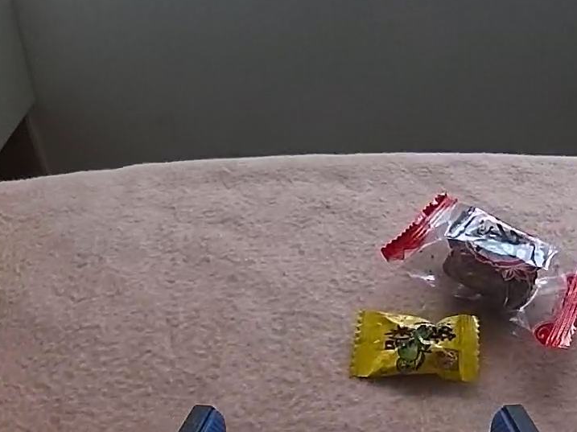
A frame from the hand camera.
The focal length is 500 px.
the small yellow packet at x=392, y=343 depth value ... 19.0cm
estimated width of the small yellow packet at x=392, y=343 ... 2.3cm
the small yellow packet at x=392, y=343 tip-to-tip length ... 4.8cm
